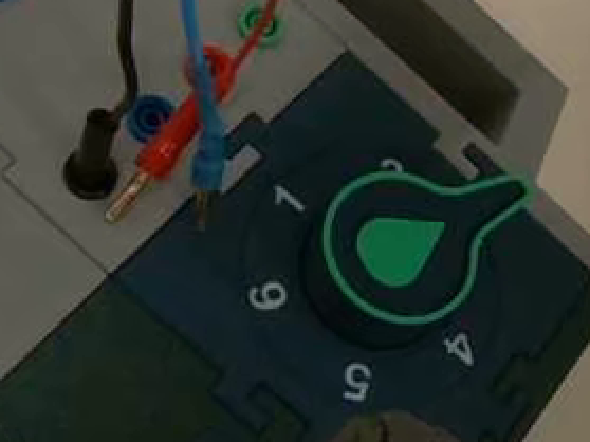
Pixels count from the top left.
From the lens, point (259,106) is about 10.3 in away.
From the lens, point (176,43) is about 10.2 in away.
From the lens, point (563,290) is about 10.5 in away.
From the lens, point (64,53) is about 9.8 in away.
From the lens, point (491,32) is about 11.8 in away.
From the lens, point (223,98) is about 10.2 in away.
